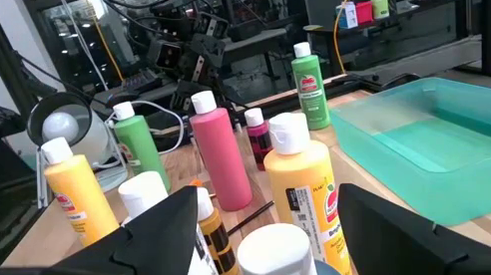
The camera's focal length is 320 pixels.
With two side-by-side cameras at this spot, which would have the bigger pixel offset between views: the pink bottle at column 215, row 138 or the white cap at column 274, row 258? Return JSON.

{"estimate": "the white cap"}

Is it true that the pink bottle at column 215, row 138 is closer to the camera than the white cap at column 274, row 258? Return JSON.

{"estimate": "no"}

